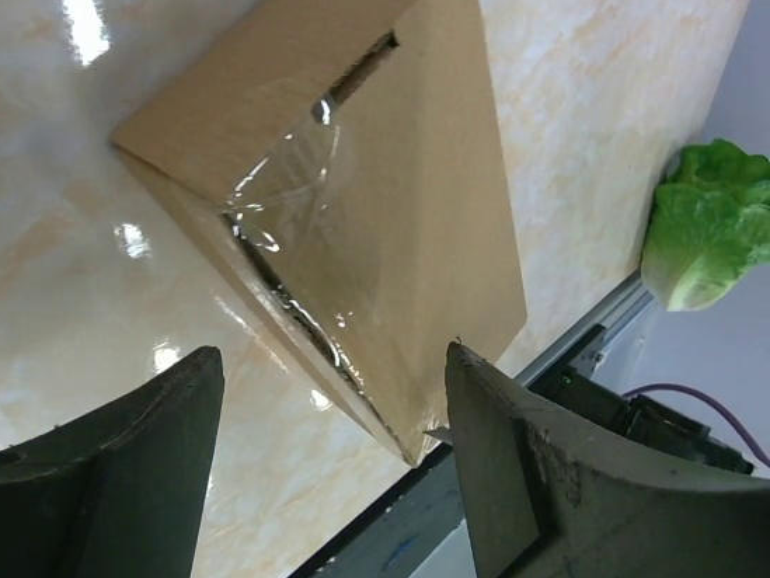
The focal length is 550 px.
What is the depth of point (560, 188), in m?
0.365
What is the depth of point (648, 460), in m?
0.074
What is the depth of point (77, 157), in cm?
14.2
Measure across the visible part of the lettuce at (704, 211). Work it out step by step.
True span ≈ 16.4 cm
Opposite edges: (704, 143), (704, 307)
Span in the image = 307 − 143 = 164 px
